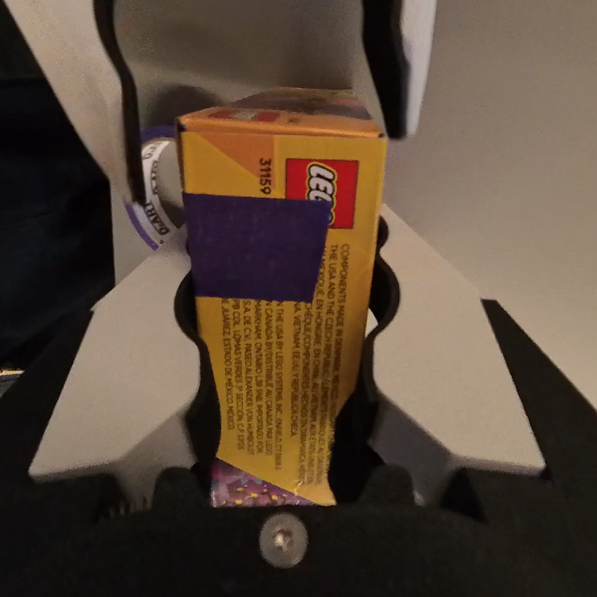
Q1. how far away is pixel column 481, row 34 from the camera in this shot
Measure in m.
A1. Roughly 0.179 meters.

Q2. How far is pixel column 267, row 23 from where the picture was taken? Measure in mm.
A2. 212 millimeters, roughly.

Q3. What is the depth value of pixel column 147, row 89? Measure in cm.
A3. 26.3 centimeters or so.

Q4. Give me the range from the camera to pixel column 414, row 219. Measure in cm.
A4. It's about 23.4 centimeters away.

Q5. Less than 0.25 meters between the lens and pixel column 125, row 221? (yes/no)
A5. No.

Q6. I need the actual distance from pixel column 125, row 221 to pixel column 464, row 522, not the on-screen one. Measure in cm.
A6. Around 33.0 centimeters, point to point.

